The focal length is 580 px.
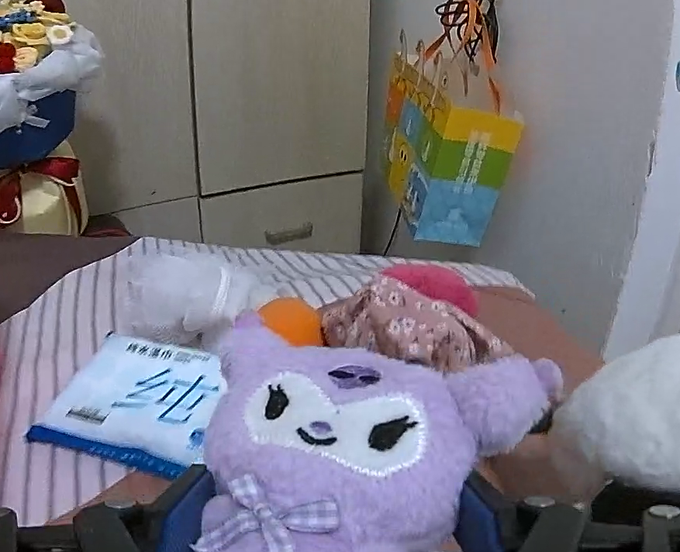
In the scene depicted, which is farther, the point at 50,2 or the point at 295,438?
the point at 50,2

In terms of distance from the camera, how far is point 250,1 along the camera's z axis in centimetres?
90.5

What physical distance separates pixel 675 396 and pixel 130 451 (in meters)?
0.212

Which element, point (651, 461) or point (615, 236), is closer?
point (651, 461)

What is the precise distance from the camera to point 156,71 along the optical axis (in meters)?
0.883

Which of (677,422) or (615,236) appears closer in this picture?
(677,422)

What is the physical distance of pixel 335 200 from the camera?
116.2cm

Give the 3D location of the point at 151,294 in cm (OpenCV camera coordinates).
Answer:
(-9.5, 0.8, 28.4)

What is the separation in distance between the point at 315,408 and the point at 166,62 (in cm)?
88.0

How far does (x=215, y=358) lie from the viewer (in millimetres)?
282

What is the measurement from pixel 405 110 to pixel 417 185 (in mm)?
130

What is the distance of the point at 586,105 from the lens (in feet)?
2.046

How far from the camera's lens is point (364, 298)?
267mm

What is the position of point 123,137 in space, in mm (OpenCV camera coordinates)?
(-356, -237, 902)

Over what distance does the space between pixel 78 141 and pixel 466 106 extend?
1.984 feet

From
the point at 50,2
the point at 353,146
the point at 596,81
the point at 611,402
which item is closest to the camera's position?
the point at 611,402

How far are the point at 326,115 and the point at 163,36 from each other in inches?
13.53

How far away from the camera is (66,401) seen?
9.78 inches

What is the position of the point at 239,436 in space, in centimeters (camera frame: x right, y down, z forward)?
(-2.5, 4.0, 14.0)

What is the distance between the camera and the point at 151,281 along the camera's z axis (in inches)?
11.16

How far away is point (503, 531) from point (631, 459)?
0.069m

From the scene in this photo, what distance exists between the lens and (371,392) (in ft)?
0.483

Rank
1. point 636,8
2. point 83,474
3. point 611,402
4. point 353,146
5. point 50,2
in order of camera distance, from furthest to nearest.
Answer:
point 353,146
point 50,2
point 636,8
point 83,474
point 611,402
